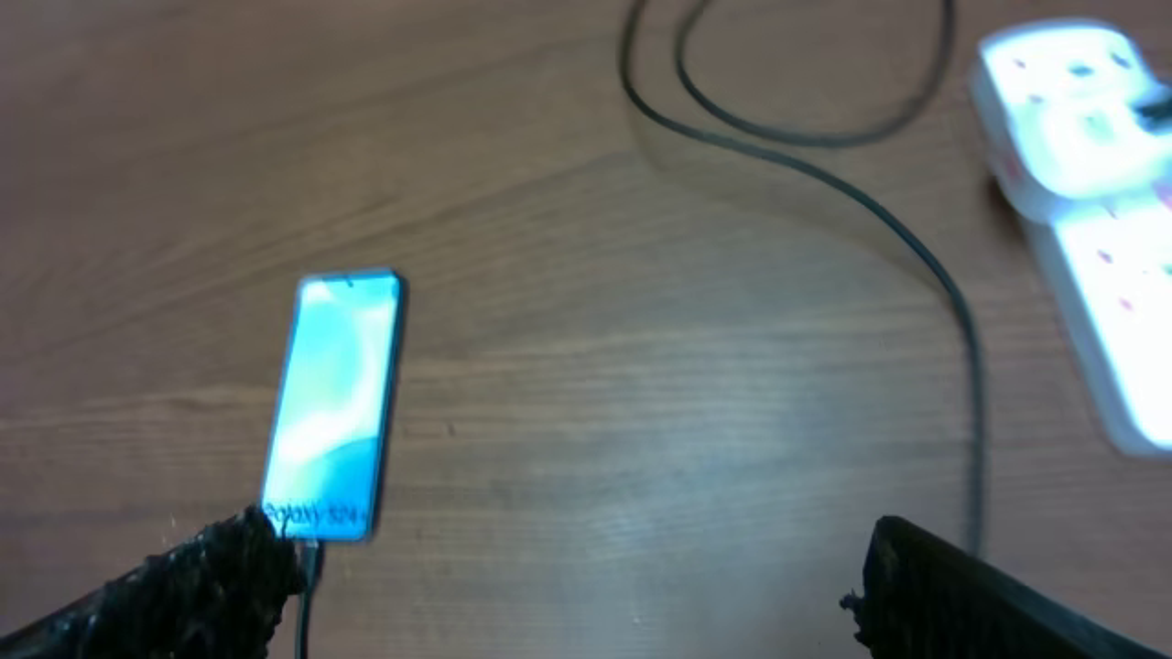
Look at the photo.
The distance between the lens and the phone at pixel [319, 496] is 33.3 centimetres.
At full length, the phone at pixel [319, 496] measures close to 16.0 centimetres.
